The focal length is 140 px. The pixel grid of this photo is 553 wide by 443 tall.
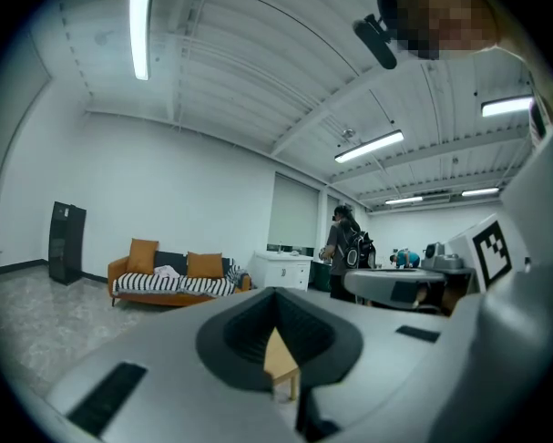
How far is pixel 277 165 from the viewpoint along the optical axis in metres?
2.924

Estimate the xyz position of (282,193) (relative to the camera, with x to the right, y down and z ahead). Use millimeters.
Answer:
(146, -640, 3123)

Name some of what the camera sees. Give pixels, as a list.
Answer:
- table (279,359)

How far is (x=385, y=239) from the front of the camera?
4.611 meters

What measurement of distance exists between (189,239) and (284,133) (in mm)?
2374

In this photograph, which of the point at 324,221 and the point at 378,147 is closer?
the point at 378,147

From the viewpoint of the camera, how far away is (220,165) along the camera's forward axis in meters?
2.237

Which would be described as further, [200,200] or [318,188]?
[318,188]

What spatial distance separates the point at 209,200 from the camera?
211.6 cm

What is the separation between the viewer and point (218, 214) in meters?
2.181

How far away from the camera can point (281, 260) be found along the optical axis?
7.252 feet

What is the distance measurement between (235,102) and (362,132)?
204.7 centimetres

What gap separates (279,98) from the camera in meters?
1.505

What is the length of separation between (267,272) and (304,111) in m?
2.483

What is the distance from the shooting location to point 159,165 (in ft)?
5.489

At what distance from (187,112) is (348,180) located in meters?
3.702

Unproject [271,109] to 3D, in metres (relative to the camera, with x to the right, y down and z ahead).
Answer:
(-0.078, -1.655, 1.710)

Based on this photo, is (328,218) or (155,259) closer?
(155,259)
